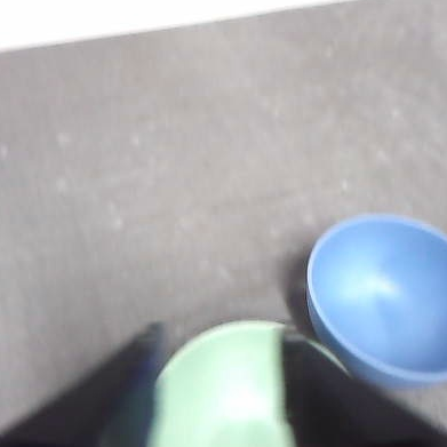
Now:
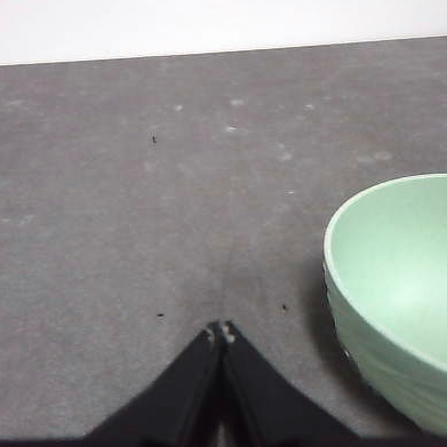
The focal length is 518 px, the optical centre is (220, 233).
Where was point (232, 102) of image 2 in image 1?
[60, 138]
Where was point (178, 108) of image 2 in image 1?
[5, 153]
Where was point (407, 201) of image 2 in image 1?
[207, 347]
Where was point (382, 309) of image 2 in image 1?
[196, 420]
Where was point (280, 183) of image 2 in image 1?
[115, 261]
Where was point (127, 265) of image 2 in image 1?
out of view
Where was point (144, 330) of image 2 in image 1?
out of view
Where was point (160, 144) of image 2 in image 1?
out of view
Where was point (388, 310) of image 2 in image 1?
[200, 419]
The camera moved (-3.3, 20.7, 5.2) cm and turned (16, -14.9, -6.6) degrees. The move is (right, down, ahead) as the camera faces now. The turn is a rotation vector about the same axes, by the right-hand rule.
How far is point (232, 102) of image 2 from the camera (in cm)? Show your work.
Same point in image 1: (60, 138)
Lens distortion: small
Corrected for the turn = (60, 138) rotated by (-16, 14.9, 6.6) degrees = (204, 276)
Shift in y = 276 − 102 = 174 px
Pixels from centre = 276 − 233 = 43 px
Depth = (focal length × move down − pixels from centre × move ahead) ÷ shift = (518 × 20.7 − 43 × 5.2) ÷ 174 = (10722.6 − 223.6) ÷ 174 = 10499 ÷ 174 = 60.3 cm
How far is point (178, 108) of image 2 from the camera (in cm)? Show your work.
Same point in image 1: (5, 153)
Lens distortion: small
Corrected for the turn = (5, 153) rotated by (-16, 14.9, 6.6) degrees = (154, 285)
Shift in y = 285 − 108 = 177 px
Pixels from centre = 285 − 233 = 52 px
Depth = (focal length × move down − pixels from centre × move ahead) ÷ shift = (518 × 20.7 − 52 × 5.2) ÷ 177 = (10722.6 − 270.4) ÷ 177 = 10452.2 ÷ 177 = 59.1 cm
